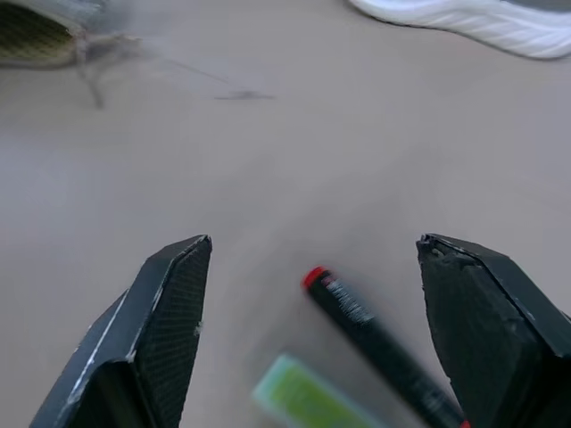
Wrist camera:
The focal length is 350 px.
please estimate depth for the dark marker at pixel (368, 323)
Measure in millimeters. Reply in plain English.
Answer:
Somewhere near 155 mm.
how far away is the dark marker at pixel (368, 323) from the point at (314, 407)
Measure in millimeters. Reply in plain English.
Answer:
Looks like 41 mm.
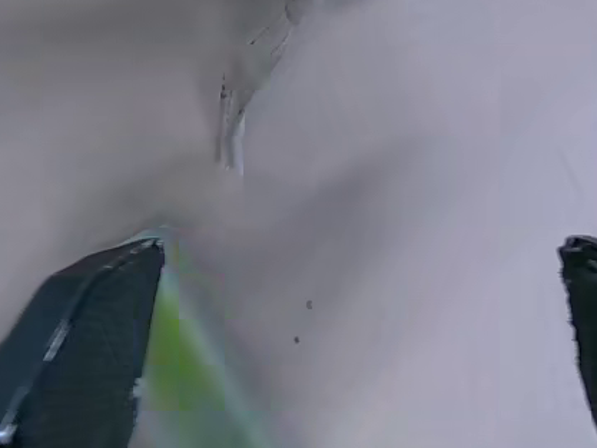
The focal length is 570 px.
please estimate depth for the green marker at pixel (216, 434)
Measure in millimeters. Reply in plain English.
Answer:
Somewhere near 120 mm.
how far away is the point at (255, 395) from the green marker at pixel (216, 434)
Measure in millimeters. Reply in plain English.
Answer:
Looks like 12 mm.
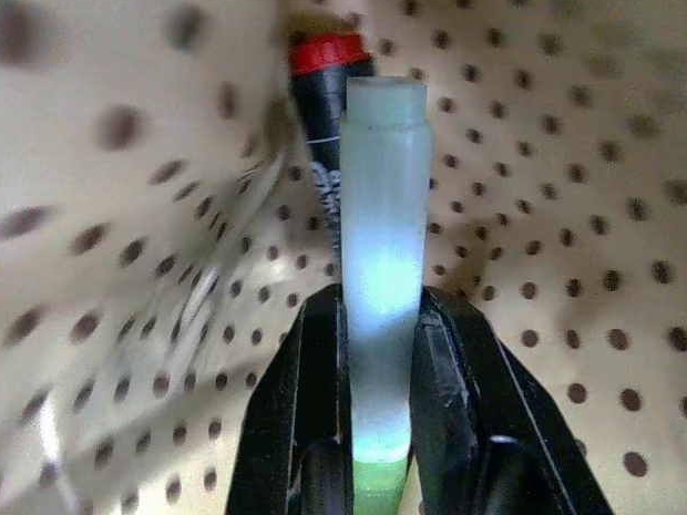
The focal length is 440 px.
please estimate depth for the light green marker at pixel (380, 280)
Measure in millimeters. Reply in plain English.
Answer:
Somewhere near 80 mm.
how far away is the point at (513, 290) from the light green marker at pixel (380, 280)
Measure in millimeters. Reply in plain English.
Answer:
Looks like 59 mm.
